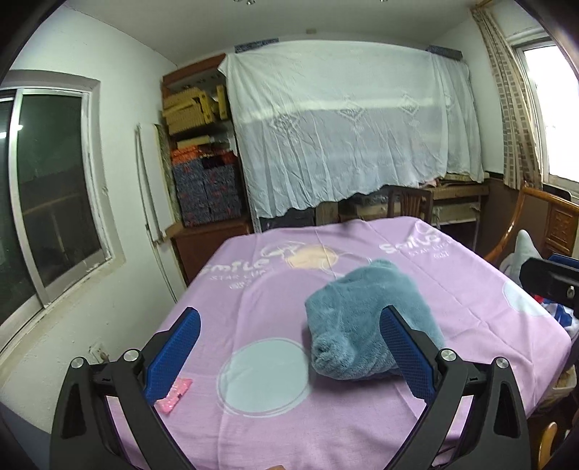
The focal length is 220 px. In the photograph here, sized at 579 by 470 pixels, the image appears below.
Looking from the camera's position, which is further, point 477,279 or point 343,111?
point 343,111

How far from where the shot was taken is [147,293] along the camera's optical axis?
4.066 ft

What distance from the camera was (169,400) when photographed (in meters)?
0.244

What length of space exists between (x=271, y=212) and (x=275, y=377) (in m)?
1.238

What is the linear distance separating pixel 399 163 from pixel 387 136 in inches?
7.91

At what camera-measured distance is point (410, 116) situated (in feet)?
3.964

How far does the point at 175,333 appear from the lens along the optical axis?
0.081 m

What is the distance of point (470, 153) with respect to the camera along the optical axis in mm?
1197

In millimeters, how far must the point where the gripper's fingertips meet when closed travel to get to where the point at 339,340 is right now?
168

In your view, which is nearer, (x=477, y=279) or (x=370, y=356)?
(x=370, y=356)

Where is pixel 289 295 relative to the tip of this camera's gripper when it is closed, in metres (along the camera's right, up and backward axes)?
(-0.002, -0.081, -0.386)

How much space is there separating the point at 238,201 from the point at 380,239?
116.7 cm

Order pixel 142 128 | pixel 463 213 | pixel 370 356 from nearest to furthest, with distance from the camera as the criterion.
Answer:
pixel 370 356 → pixel 142 128 → pixel 463 213

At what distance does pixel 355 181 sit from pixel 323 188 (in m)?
0.228

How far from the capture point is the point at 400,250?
64.6 cm

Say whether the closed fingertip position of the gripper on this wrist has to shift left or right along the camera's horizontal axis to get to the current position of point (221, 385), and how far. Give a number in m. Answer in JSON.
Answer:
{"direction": "left", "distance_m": 0.108}

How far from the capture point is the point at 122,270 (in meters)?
1.048

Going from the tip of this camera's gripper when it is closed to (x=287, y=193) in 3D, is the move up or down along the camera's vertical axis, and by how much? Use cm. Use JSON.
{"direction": "up", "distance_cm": 37.1}

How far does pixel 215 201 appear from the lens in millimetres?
1621

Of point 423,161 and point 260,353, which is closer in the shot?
point 260,353

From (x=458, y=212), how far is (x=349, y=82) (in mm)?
1249

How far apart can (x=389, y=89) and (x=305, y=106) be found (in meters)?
0.630

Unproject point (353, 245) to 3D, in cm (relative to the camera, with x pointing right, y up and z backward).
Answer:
(21.3, 0.2, -74.0)

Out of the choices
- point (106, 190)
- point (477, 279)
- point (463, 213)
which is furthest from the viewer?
point (463, 213)

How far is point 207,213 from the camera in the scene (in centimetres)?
165.4

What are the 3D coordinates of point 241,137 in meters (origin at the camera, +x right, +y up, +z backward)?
(-0.312, 0.693, -1.284)

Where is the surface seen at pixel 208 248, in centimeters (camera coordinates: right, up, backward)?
(-61.2, -1.7, -158.6)
